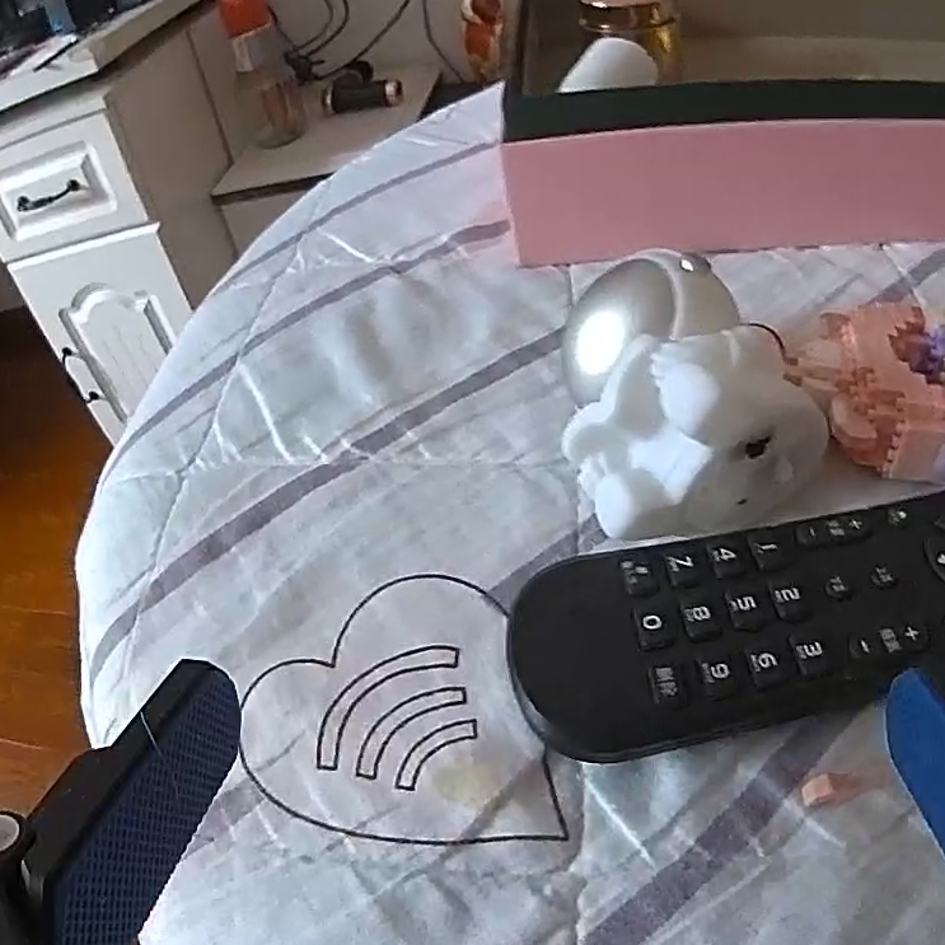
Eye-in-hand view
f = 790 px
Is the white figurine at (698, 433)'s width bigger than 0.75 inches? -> Yep
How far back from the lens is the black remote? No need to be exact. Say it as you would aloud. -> Five inches
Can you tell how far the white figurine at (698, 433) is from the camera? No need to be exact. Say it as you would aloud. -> Six inches
